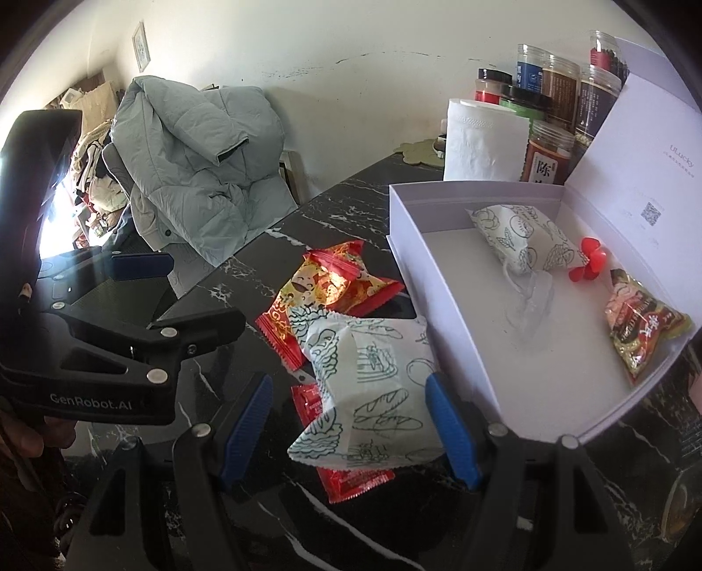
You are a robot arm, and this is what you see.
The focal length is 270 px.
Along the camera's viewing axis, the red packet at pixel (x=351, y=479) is 4.8 in out.
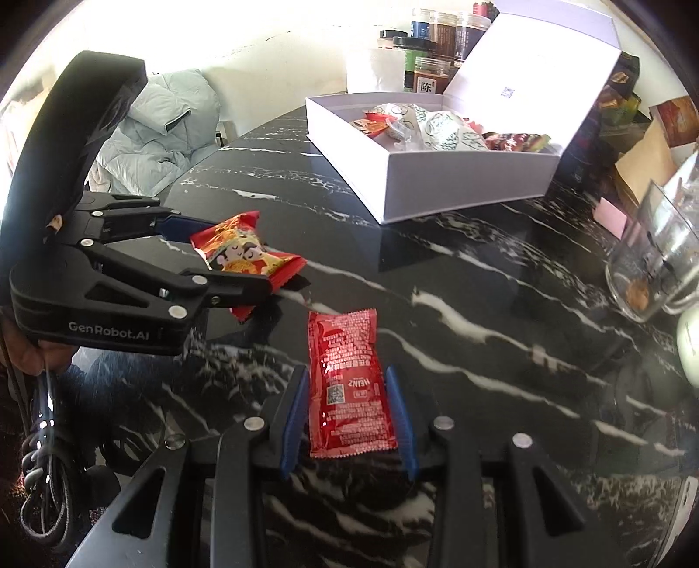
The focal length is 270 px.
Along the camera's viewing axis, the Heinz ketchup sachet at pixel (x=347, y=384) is 4.8 in out.
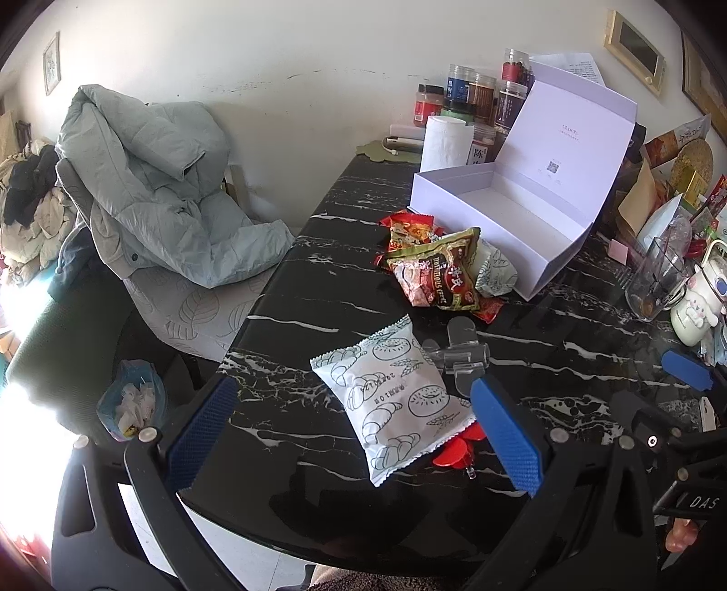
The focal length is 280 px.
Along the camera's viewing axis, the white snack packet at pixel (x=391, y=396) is 6.7 in out.
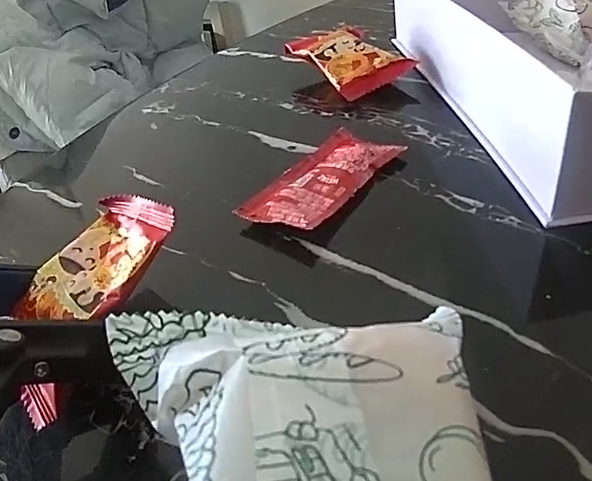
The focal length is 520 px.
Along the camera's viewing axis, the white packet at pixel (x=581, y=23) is 10.8 in out.
